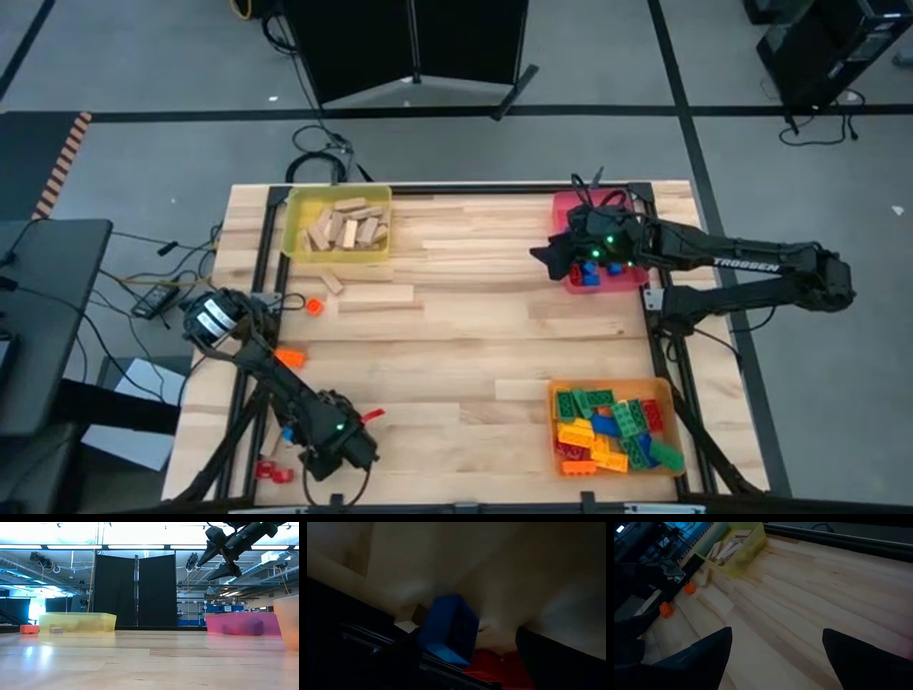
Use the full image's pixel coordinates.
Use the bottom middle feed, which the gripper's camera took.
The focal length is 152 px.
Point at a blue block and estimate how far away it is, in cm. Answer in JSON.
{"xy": [449, 630], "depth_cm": 7.8}
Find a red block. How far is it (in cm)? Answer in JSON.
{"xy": [493, 668], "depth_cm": 13.5}
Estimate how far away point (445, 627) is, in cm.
7.9
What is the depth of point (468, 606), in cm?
9.6
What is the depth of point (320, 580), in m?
0.122
